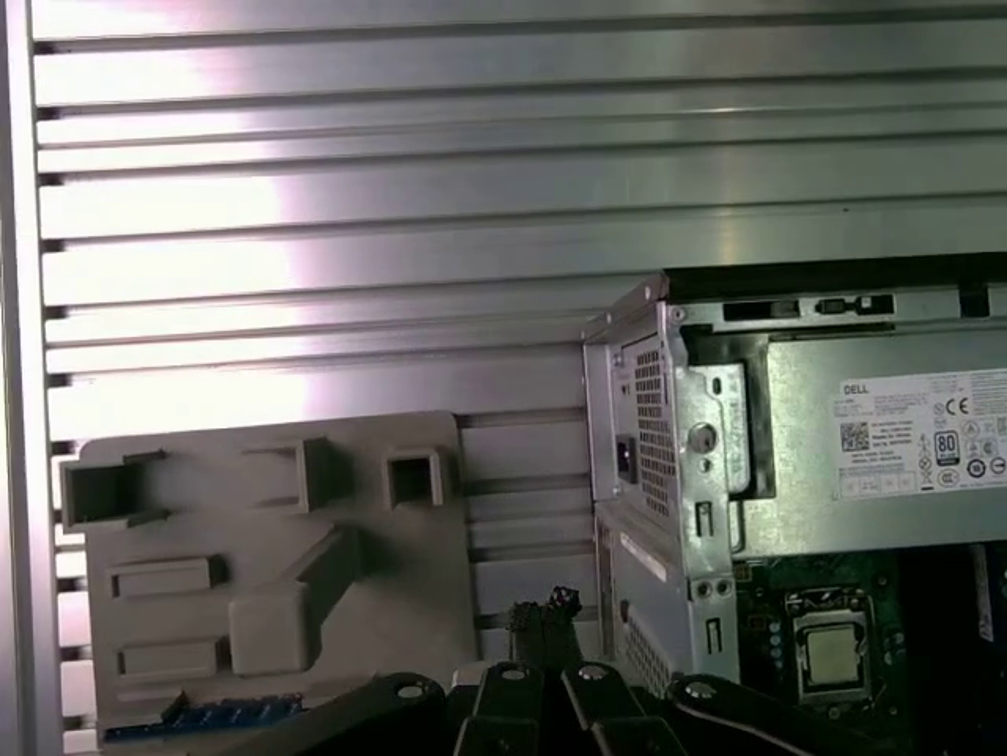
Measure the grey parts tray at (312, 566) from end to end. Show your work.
Physical span ≈ 21.8 cm
Edge pixels: (89, 586), (466, 535)
Apparent span = √((466 - 89)² + (586 - 535)²) = 380 px
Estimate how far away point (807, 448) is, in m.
0.219
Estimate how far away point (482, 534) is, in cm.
36.9
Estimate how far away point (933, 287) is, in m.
0.212
